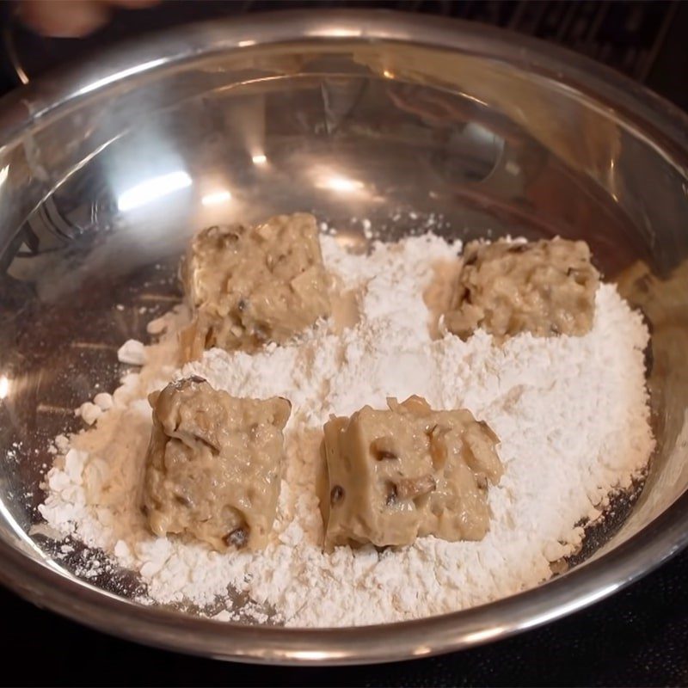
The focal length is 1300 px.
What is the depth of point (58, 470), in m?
0.379
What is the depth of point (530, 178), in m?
0.453
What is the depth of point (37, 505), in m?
0.373
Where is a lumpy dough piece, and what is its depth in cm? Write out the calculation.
Location: (407, 476)
Opposite edges: (319, 486), (500, 463)
Size in pixels = sqrt((500 - 319)**2 + (486 - 463)**2) = 182 px
True size ~ 5.0 cm
Distance from the camera = focal length * true size / size in pixels = 1300 * 5.0 / 182 = 35.7 cm
